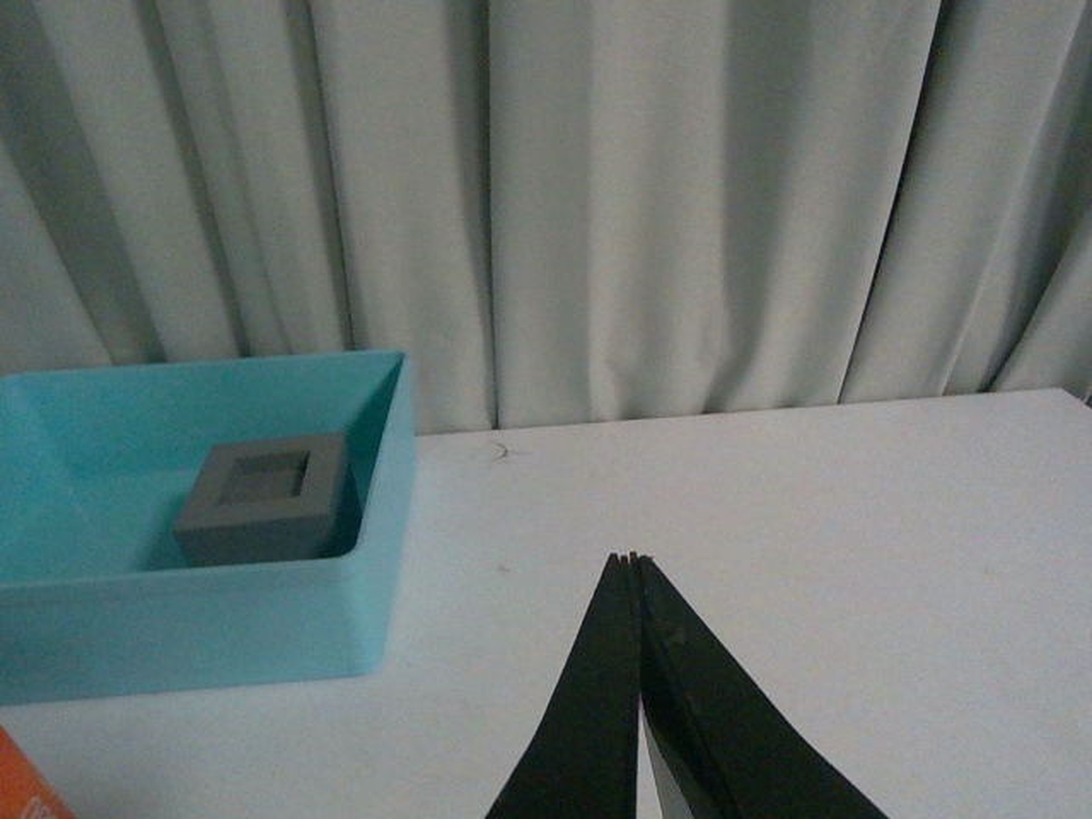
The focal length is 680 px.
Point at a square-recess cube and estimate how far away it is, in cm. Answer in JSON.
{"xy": [275, 499], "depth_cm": 41.9}
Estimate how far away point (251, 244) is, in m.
0.503
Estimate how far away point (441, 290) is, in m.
0.542
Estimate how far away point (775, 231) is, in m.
0.531
